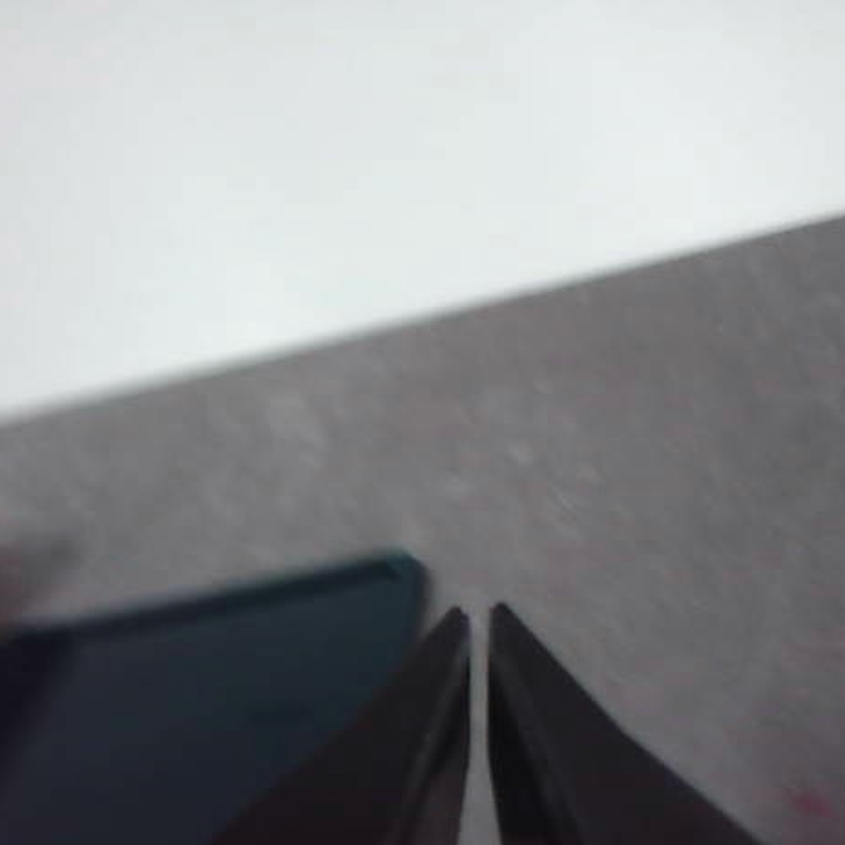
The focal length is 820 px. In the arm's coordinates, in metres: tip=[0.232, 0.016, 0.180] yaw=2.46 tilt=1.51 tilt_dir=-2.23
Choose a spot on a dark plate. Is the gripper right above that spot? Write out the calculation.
Dark plate: pixel (187, 712)
Spot straight below the gripper: below the image
Error right in the image ~ -0.182 m
Error up in the image ~ 0.185 m
Image right, in the arm's axes = (cos(yaw), sin(yaw)) = (cos(2.46), sin(2.46)) = (-0.777, 0.630)
Image up, in the arm's axes = (-sin(yaw), cos(yaw)) = (-0.630, -0.777)
Move = error right * image right + error up * image up = -0.182 * (-0.777, 0.630) + 0.185 * (-0.630, -0.777) = (0.025, -0.258) m
New position = tip + move = (0.232, 0.016) + (0.025, -0.258) = (0.257, -0.242) m
Distance to move = sqrt(0.025**2 + (-0.258)**2) = 0.259 m
Lined up (within 0.02 m)? 0.259 >= 0.02, so no
